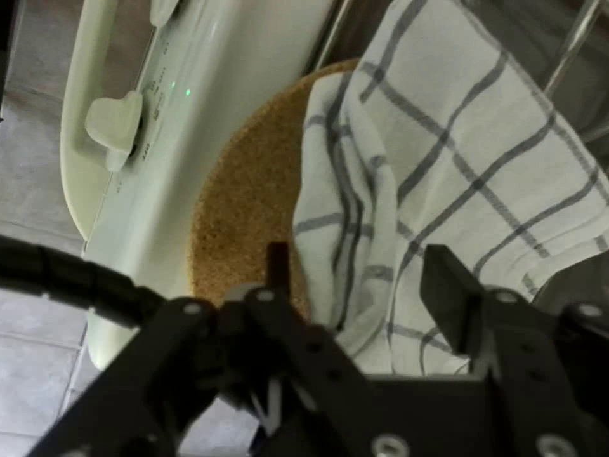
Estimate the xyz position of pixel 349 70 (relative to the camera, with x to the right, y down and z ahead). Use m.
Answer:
(0.020, -0.073, 0.215)

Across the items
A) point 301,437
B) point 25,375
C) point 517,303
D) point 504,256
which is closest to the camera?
point 301,437

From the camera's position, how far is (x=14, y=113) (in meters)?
0.985

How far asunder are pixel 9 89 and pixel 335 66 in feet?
3.334

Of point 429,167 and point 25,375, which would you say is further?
point 25,375

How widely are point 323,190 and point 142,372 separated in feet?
0.348

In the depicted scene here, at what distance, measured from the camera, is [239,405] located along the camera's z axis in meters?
0.097

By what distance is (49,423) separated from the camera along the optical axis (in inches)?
51.48

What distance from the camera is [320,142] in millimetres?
188

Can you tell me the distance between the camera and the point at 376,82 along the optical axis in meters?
0.196

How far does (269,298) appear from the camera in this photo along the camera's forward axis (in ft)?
0.396

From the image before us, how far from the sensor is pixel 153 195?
230 millimetres

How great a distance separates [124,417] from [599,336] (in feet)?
0.362

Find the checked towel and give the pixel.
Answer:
(460, 178)

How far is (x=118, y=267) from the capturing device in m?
0.246

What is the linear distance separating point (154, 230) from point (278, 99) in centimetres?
9.2

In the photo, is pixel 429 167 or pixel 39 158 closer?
pixel 429 167

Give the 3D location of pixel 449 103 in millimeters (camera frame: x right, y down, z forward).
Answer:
(60, -53, 200)
